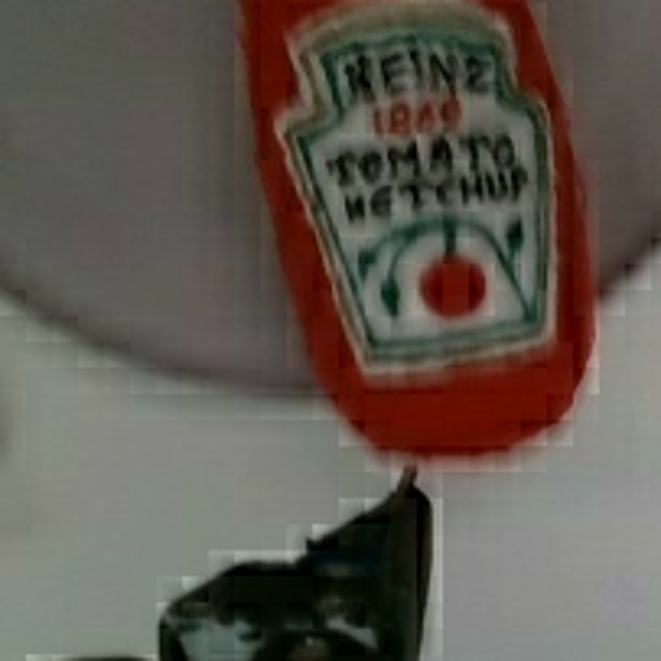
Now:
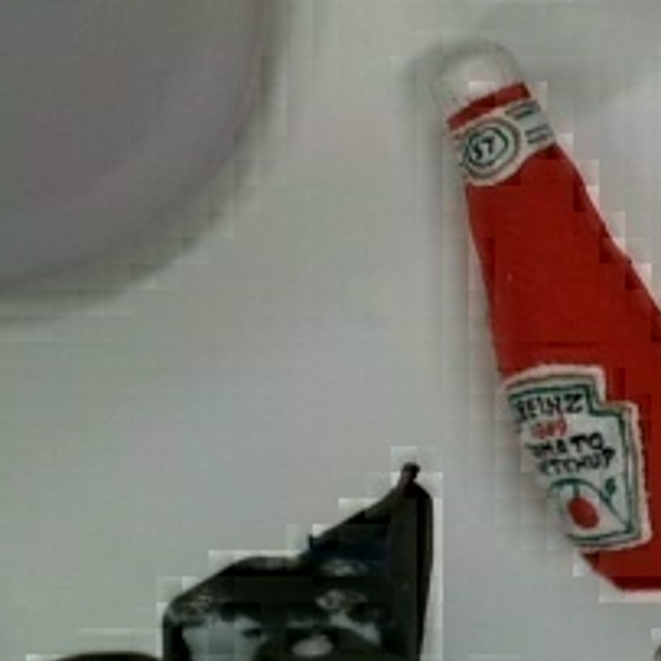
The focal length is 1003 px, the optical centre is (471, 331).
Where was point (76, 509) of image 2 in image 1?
out of view
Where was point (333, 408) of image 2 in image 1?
out of view
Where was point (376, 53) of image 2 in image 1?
out of view
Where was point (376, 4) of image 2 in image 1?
out of view
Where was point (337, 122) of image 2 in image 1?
out of view
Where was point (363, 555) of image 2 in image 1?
on the gripper
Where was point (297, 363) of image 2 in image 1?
out of view
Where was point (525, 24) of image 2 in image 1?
out of view
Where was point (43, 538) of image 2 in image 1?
out of view
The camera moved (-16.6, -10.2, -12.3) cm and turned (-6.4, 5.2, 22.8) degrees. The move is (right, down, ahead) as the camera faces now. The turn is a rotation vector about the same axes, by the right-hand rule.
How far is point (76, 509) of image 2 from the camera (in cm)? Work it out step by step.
Match in image 1: out of view, so can't triangulate
Depth ≈ 36.9 cm
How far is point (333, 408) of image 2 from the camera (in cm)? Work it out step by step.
Match in image 1: out of view, so can't triangulate
Depth ≈ 36.3 cm
